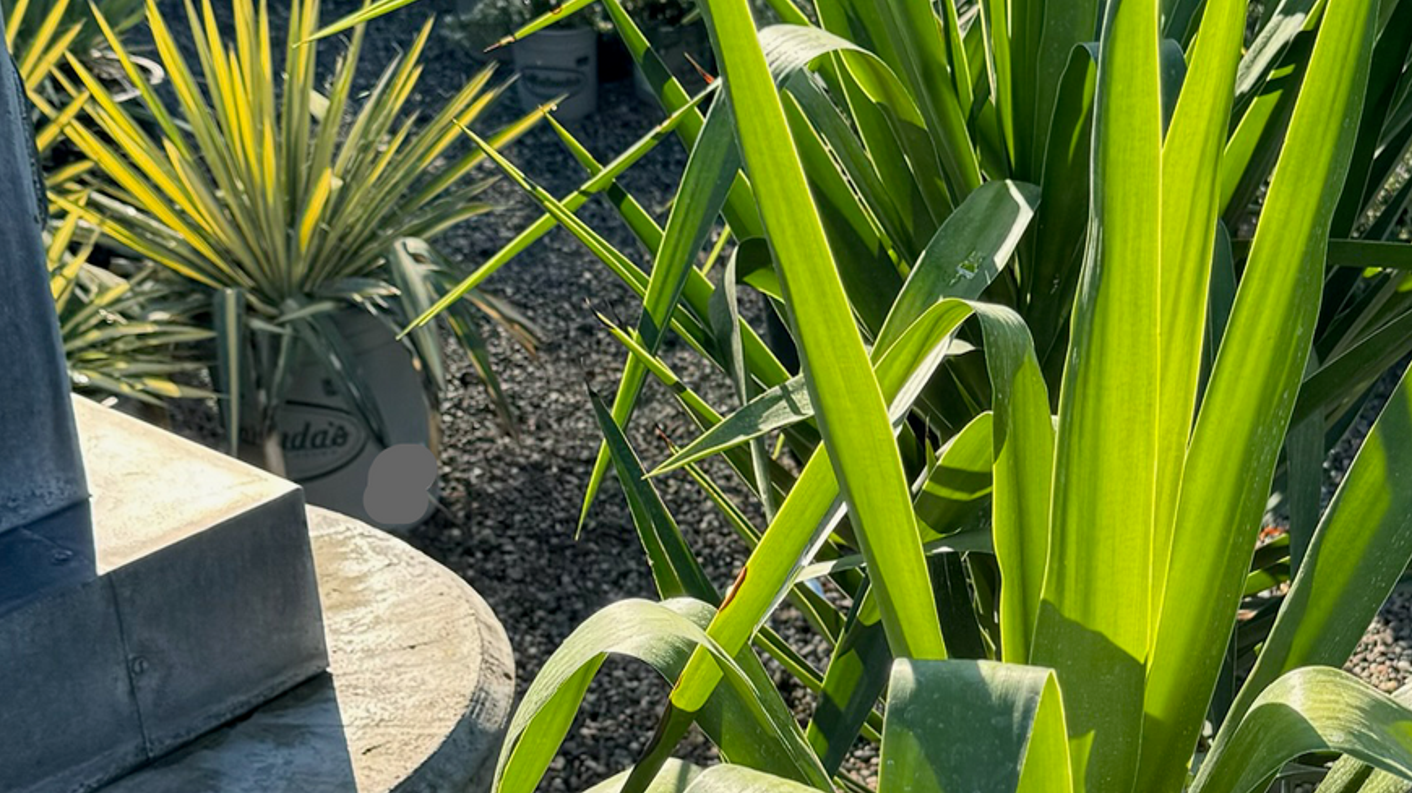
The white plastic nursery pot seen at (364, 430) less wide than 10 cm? No.
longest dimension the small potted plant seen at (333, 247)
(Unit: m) Approximately 0.600 m.
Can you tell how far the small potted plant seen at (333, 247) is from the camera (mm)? Approximately 3669 mm.
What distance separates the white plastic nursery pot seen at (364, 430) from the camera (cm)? Approximately 376.3 cm.
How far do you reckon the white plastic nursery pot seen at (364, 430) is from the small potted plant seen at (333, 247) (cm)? Approximately 20.9 cm.
